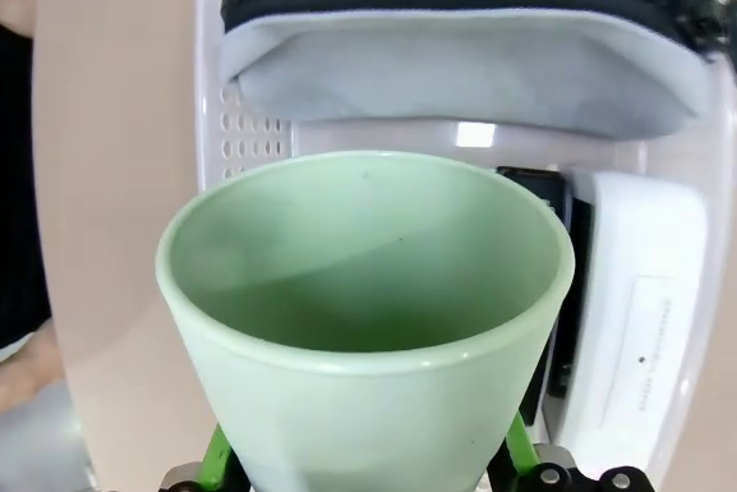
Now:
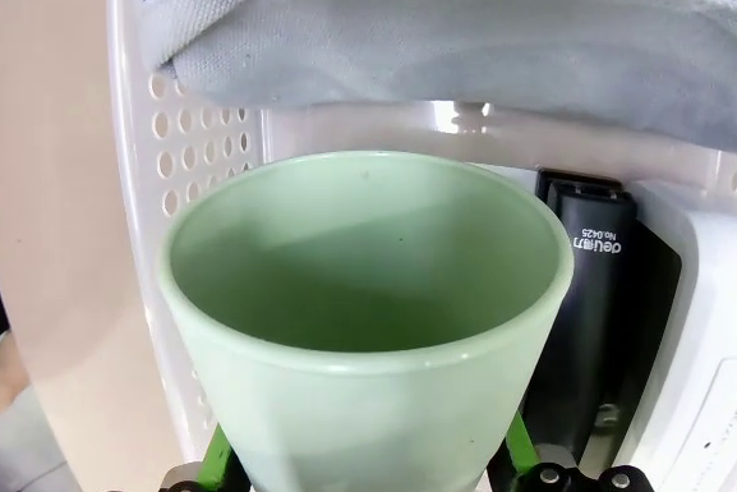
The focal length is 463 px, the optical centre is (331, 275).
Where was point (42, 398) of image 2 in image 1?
[72, 382]
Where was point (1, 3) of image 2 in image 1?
[74, 31]
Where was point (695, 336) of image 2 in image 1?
[607, 258]
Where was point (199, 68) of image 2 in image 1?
[256, 84]
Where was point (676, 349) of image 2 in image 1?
[593, 270]
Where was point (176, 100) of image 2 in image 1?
[234, 108]
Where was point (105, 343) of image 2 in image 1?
[142, 325]
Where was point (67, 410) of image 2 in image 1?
[95, 395]
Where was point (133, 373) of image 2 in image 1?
[165, 353]
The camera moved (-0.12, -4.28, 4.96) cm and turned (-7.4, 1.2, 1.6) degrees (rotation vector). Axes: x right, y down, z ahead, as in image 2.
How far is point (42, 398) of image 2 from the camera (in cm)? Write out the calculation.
In image 1: (72, 382)
Lens distortion: too large to triangulate
Depth by eye: about 31.5 cm
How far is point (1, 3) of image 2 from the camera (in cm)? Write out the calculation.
In image 1: (74, 31)
Lens distortion: too large to triangulate
Depth by eye: about 19.2 cm
